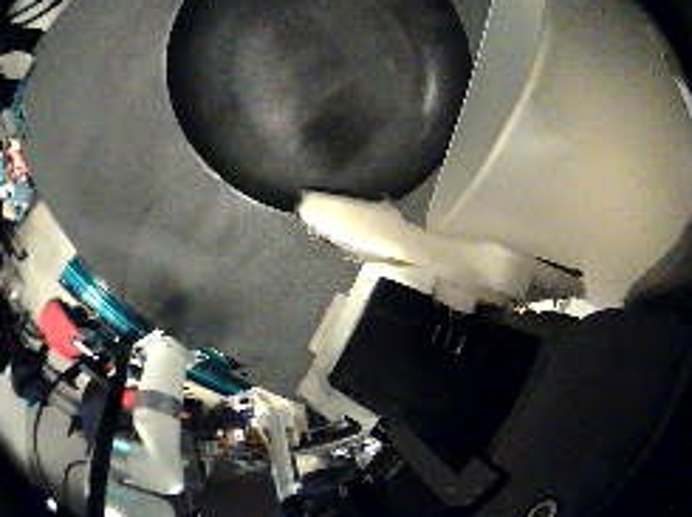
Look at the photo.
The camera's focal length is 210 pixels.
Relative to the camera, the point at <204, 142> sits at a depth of 12.9 cm.
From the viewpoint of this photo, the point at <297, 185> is 17.7 cm away.
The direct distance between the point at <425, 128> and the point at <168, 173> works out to 26.9 cm.
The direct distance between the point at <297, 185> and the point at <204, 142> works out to 8.6 cm.
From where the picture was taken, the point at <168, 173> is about 15.8 cm away.
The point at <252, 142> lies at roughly 15.9 cm from the camera.
